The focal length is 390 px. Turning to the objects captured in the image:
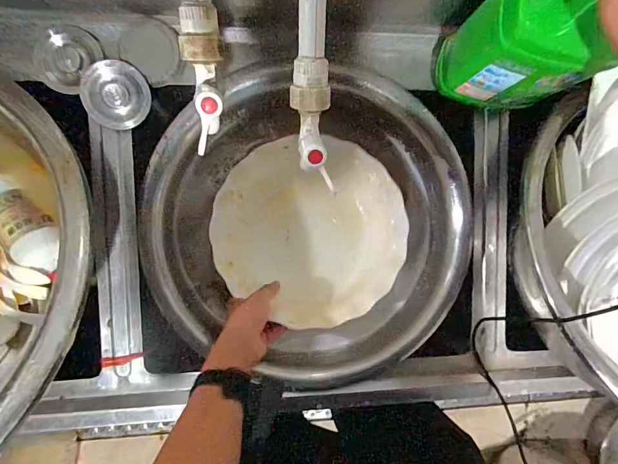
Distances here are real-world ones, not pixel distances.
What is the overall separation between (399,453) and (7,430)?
464 mm

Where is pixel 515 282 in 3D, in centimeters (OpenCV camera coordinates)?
(32.2, 8.0, 59.9)

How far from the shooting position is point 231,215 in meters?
0.599

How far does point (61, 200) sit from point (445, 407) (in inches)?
24.30

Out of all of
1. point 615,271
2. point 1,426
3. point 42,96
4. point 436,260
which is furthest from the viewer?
point 436,260

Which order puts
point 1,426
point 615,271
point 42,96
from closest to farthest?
1. point 1,426
2. point 615,271
3. point 42,96

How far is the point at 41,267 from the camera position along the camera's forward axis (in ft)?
1.770

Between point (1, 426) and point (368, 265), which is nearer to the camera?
point (1, 426)

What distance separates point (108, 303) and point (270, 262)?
233mm

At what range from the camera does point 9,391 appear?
372mm

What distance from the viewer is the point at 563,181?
0.566 m

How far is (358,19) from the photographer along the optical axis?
0.559m

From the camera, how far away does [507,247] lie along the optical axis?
0.615 meters

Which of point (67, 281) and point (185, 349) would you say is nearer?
point (67, 281)

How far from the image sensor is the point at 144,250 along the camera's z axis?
55.0cm

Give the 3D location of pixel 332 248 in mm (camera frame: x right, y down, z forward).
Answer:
(38, 27, 623)

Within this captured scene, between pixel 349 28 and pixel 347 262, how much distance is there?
0.339m

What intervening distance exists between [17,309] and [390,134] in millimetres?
613

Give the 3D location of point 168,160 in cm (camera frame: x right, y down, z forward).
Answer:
(-19.6, -9.9, 55.3)

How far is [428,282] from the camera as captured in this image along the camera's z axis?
0.623 metres

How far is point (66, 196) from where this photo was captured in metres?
0.449

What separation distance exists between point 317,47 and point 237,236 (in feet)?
1.003
